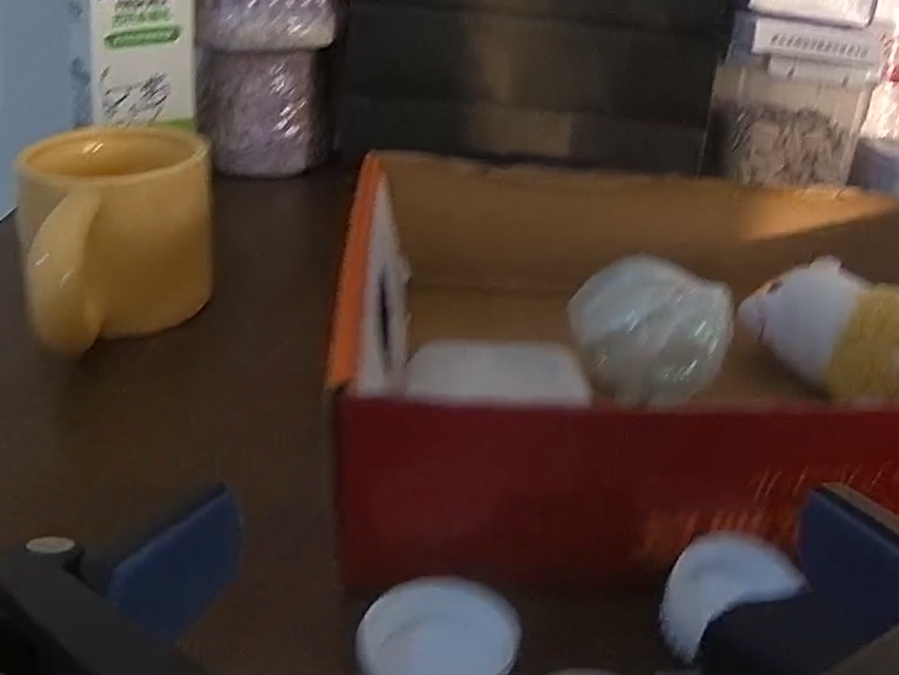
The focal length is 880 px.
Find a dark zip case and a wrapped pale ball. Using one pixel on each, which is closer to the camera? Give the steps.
Dark zip case: pixel (773, 648), depth ≈ 18.0 cm
Wrapped pale ball: pixel (650, 331), depth ≈ 33.7 cm
Comparison: 18.0 < 33.7
Closer to the camera: dark zip case
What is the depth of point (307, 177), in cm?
61.3
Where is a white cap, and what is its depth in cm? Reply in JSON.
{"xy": [440, 648], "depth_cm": 21.2}
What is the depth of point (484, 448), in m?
0.23
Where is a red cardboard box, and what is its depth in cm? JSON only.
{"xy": [765, 491], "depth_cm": 24.6}
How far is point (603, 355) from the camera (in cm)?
34.4
